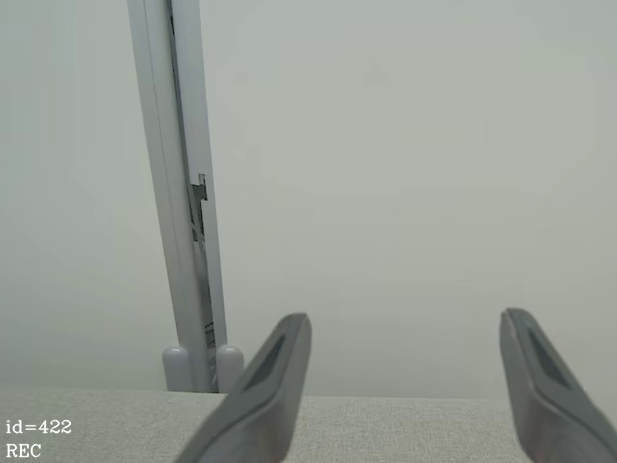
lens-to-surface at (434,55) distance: 54.2 cm
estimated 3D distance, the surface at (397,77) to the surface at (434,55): 5.0 cm
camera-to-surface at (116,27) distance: 57.3 cm
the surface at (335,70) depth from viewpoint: 56.5 cm
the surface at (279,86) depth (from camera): 58.1 cm
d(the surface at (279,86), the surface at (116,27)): 18.6 cm
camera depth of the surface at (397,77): 55.8 cm
